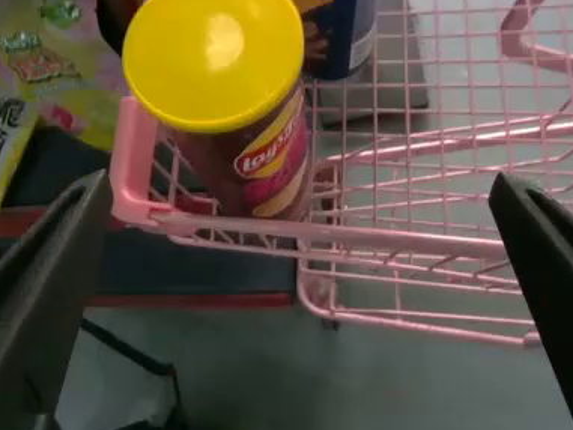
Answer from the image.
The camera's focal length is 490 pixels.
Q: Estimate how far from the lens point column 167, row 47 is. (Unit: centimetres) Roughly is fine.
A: 19 cm
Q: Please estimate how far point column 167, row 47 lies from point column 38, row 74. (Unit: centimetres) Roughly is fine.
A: 32 cm
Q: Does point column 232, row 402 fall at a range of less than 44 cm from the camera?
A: no
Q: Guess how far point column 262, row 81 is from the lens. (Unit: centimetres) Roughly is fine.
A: 18 cm
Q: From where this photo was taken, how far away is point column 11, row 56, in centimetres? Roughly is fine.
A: 43 cm
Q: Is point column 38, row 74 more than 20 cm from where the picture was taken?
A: yes
